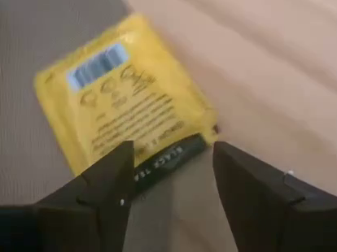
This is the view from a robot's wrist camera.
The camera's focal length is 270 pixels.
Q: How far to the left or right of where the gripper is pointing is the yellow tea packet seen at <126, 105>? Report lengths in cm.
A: For the yellow tea packet seen at <126, 105>: 2.3 cm to the left.
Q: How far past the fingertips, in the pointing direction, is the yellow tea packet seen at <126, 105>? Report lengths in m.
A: 0.017 m forward.
